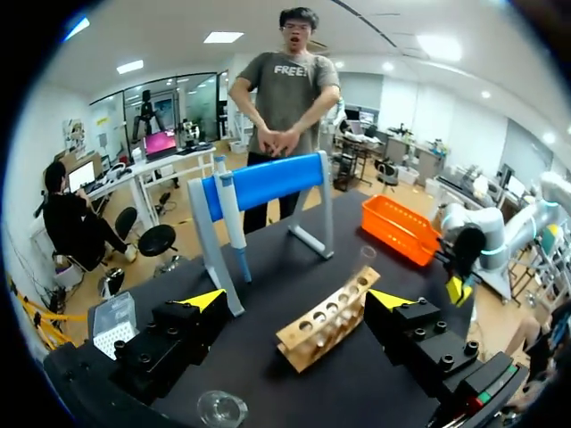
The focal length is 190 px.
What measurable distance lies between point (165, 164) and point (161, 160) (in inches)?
6.56

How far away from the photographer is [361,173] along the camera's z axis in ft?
9.487

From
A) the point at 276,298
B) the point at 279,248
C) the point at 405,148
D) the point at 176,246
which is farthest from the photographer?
the point at 405,148

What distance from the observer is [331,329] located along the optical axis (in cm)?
28.9

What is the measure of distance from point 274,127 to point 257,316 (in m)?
0.769

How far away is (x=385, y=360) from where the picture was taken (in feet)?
0.906

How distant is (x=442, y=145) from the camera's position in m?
2.678

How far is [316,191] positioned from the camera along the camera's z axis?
2539mm

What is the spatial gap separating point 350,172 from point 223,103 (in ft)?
14.422

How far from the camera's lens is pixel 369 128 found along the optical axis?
438.2 centimetres

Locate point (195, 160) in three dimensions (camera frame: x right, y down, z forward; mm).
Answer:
(-2053, -1288, 3399)

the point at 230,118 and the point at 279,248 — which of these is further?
the point at 230,118

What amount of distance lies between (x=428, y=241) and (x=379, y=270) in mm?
261

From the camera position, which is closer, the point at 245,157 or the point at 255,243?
the point at 255,243

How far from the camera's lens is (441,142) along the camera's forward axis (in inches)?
107.85

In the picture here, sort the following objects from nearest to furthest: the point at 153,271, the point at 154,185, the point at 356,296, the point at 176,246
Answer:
1. the point at 356,296
2. the point at 153,271
3. the point at 176,246
4. the point at 154,185

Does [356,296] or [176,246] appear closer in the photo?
[356,296]

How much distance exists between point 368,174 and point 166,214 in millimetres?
3361

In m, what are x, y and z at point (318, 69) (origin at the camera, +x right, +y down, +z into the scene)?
(0.112, -0.717, 0.669)

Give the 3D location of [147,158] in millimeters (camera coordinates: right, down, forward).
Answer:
(-1453, -640, 1371)

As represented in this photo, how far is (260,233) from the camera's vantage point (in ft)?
1.911

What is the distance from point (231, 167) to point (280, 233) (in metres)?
3.007

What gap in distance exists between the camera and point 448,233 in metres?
0.344
